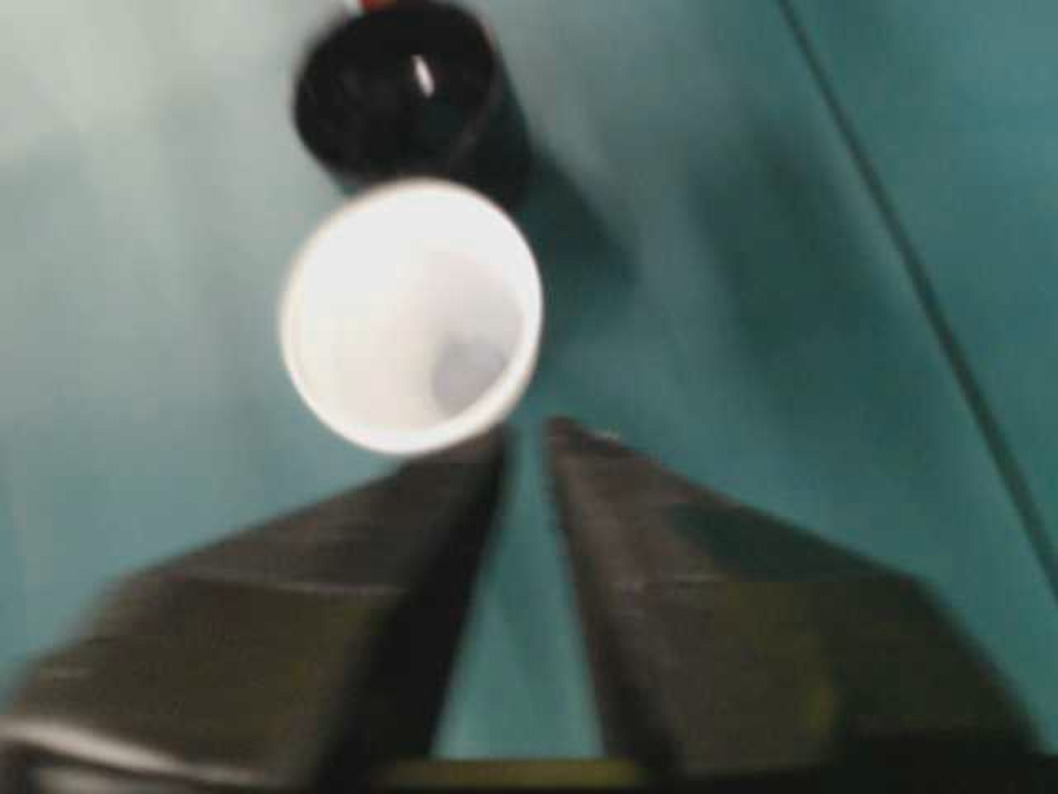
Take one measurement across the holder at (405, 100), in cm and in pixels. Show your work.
True size ≈ 7.5 cm
Edges: (295, 84), (519, 109)
Size in the image = √((519 - 295)² + (109 - 84)²) = 225 px
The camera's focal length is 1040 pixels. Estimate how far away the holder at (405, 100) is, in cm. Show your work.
Depth = focal length × true size / size in the image = 1040 × 7.5 / 225 = 34.7 cm
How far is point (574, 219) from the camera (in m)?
0.377
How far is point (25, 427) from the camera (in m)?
0.396
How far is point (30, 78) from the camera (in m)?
0.439
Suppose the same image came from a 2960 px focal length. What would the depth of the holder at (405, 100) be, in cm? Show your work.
Depth = focal length × true size / size in the image = 2960 × 7.5 / 225 = 98.7 cm
